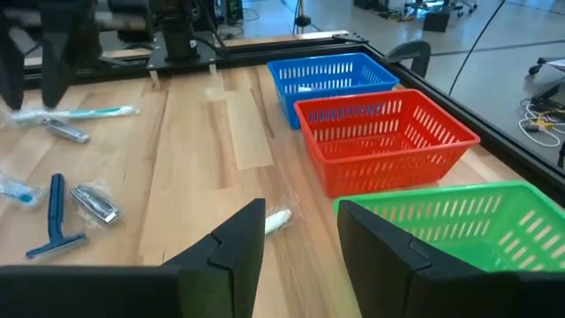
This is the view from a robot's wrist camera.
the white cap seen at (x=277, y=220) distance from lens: 25.3cm
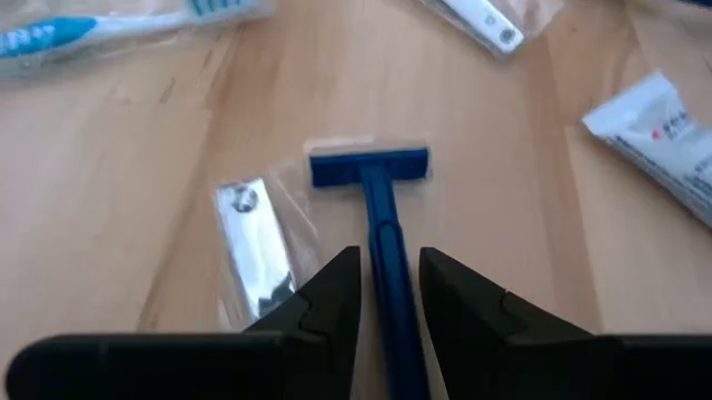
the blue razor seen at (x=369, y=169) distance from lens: 11.8cm
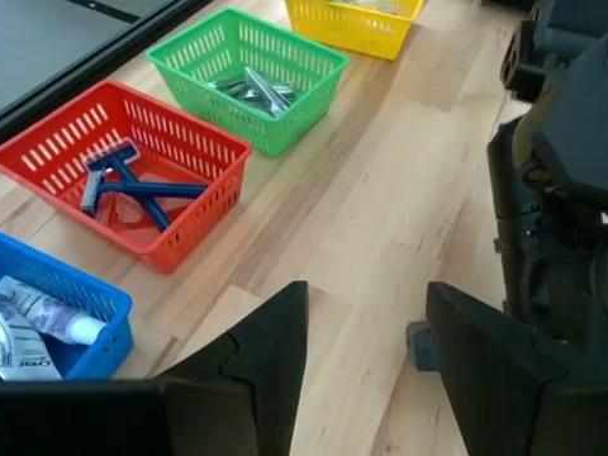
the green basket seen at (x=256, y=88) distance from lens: 40.8cm
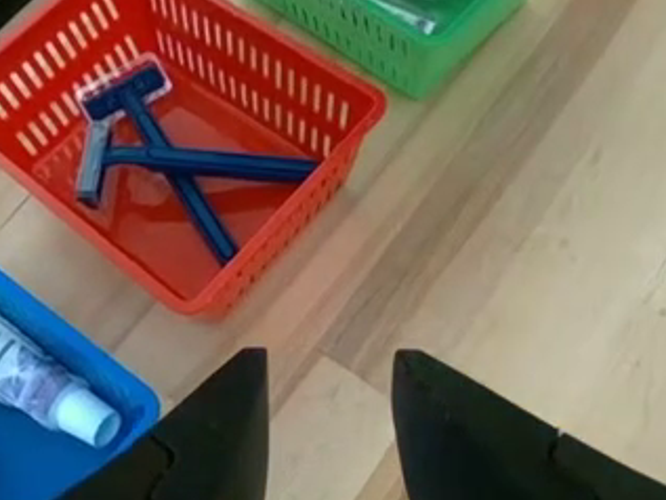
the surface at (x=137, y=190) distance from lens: 30.4cm
